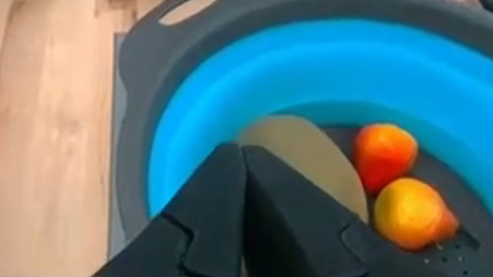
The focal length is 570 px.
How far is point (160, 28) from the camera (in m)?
0.250
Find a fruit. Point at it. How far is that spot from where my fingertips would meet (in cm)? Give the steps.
Where the fingertips would meet: pixel (250, 164), depth ~ 10.9 cm
Fruit: pixel (416, 223), depth ~ 25.7 cm
Ahead = object depth - fingertip depth = 25.7 - 10.9 = 14.8 cm
Right of the fingertips ~ 9.0 cm
Down from the fingertips ~ 5.3 cm
Distance = sqrt(ahead**2 + right**2 + down**2) = sqrt(14.8**2 + 9.0**2 + 5.3**2) = 18.1 cm
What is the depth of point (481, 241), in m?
0.260
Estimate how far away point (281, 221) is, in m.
0.074
